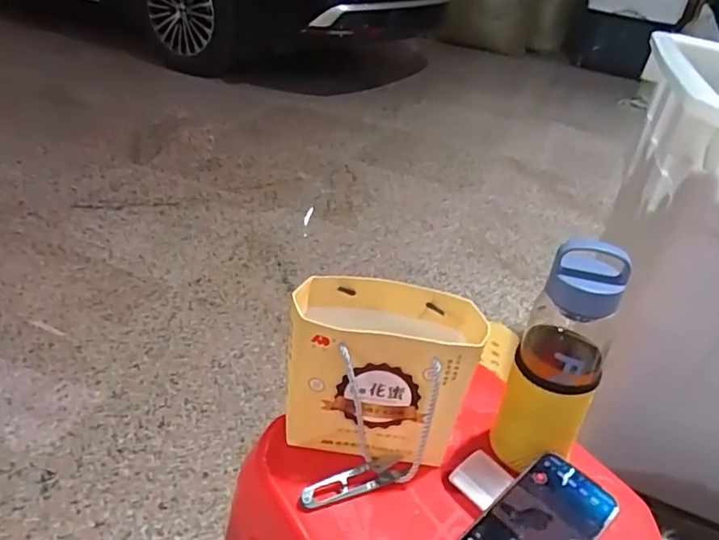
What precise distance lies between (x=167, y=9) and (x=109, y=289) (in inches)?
64.11

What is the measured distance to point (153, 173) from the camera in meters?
1.97

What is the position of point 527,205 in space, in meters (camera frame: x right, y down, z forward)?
(0.599, -0.230, 2.059)

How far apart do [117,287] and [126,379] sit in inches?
13.04

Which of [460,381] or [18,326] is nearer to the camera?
[460,381]

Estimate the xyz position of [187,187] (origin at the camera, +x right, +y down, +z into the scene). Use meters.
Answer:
(-0.585, -0.279, 1.962)

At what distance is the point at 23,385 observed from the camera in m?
1.15

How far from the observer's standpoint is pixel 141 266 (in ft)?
4.99

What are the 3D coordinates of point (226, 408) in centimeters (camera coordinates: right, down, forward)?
(-27.5, 28.7, 119.3)

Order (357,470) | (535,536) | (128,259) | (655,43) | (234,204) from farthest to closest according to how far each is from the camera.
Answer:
(234,204)
(128,259)
(655,43)
(357,470)
(535,536)

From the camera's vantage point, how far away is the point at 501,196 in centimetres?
212.1

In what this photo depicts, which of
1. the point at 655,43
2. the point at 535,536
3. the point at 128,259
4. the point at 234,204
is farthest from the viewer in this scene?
the point at 234,204

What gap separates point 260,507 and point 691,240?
58.5 cm

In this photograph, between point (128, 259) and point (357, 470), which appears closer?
point (357, 470)

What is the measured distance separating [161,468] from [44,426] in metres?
0.24

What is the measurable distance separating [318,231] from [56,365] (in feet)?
2.84

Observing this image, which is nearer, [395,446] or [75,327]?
[395,446]

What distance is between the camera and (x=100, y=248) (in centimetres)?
156.7

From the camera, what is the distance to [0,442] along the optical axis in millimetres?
1034

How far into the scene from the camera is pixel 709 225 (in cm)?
67.5

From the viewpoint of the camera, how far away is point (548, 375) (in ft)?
1.63

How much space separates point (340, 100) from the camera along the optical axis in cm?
283.5

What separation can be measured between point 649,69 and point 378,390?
0.92m
